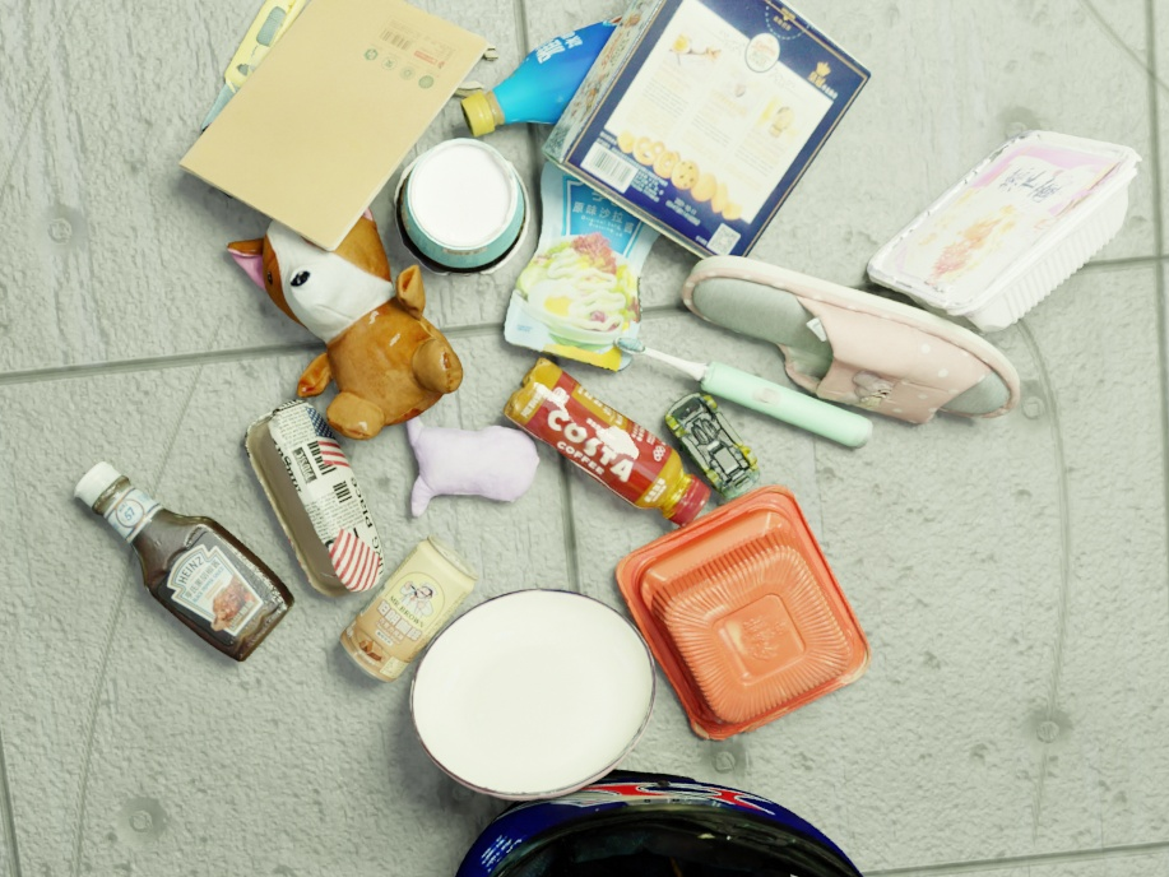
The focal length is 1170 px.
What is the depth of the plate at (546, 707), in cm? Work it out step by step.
Endpoints: (410, 694), (654, 694)
Actual size ~ 19.1 cm
Size in the image = 654 - 410 = 244 px
Depth = focal length * actual size / size in the image = 1170 * 19.1 / 244 = 91.6 cm
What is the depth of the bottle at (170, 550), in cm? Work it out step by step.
Endpoints: (87, 471), (270, 633)
Actual size ~ 20.0 cm
Size in the image = sqrt((270 - 87)**2 + (633 - 471)**2) = 244 px
Depth = focal length * actual size / size in the image = 1170 * 20.0 / 244 = 95.9 cm
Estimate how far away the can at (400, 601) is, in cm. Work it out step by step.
Endpoints: (456, 557), (358, 665)
Actual size ~ 11.9 cm
Size in the image = sqrt((456 - 358)**2 + (665 - 557)**2) = 146 px
Depth = focal length * actual size / size in the image = 1170 * 11.9 / 146 = 95.4 cm
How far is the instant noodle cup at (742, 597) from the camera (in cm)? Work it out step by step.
Endpoints: (695, 520), (791, 711)
Actual size ~ 17.3 cm
Size in the image = sqrt((791 - 695)**2 + (711 - 520)**2) = 214 px
Depth = focal length * actual size / size in the image = 1170 * 17.3 / 214 = 94.6 cm
